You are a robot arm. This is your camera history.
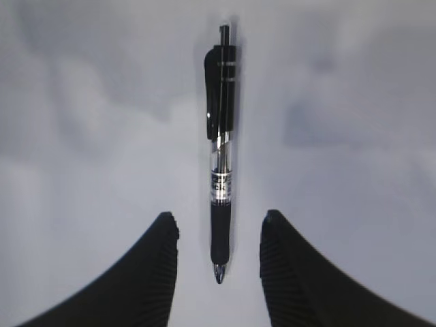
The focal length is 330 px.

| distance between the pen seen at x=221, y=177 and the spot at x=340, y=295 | 5 inches |
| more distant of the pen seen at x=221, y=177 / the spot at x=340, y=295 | the pen seen at x=221, y=177 |
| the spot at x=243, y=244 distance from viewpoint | 8 inches |
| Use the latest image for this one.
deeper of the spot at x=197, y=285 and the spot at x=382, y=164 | the spot at x=197, y=285 |
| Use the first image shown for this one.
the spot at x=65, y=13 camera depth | 7 inches |
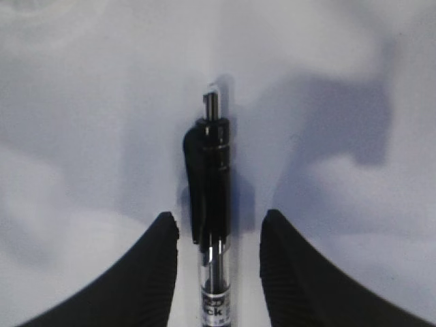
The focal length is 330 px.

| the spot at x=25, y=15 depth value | 4 inches |
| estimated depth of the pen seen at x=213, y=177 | 4 inches |
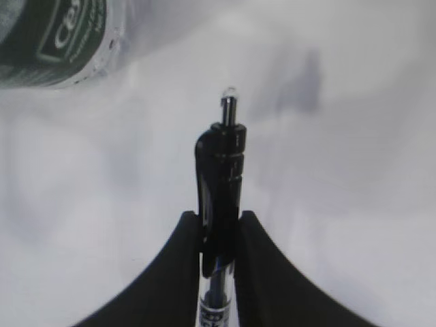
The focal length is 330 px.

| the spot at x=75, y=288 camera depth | 7 inches |
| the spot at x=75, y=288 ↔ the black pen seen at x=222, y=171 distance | 5 inches |
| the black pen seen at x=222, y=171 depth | 4 inches |
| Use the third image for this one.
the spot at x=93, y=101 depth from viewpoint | 6 inches |
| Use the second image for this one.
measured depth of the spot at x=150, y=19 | 4 inches |
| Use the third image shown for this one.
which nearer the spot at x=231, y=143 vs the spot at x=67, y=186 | the spot at x=231, y=143 |
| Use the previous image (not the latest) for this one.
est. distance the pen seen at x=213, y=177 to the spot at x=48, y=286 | 4 inches |
